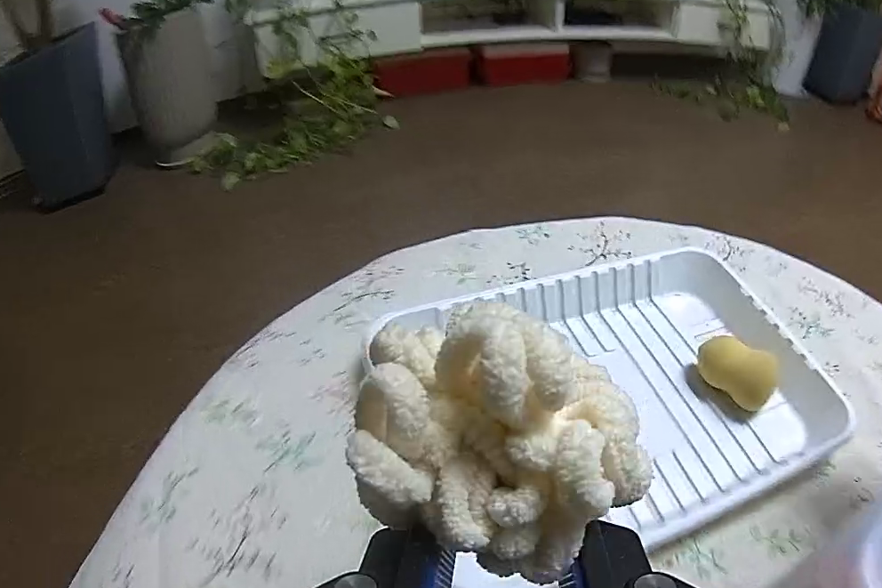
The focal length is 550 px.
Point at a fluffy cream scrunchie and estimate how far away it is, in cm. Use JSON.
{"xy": [496, 433], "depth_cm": 9.2}
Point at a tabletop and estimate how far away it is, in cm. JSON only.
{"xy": [258, 470], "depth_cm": 29.7}
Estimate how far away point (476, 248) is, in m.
0.45
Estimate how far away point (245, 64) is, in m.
1.51
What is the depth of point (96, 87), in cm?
125.2
